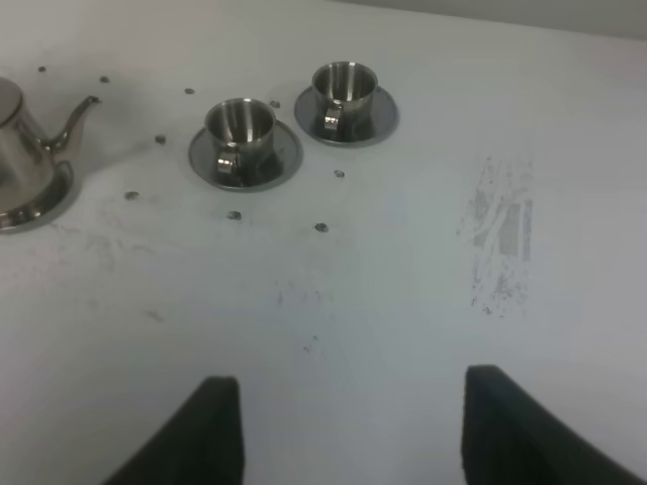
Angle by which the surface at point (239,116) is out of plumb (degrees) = 44
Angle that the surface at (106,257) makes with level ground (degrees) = 0
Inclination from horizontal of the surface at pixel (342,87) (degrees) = 46
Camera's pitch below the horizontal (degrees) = 49
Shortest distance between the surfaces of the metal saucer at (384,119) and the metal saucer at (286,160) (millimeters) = 13
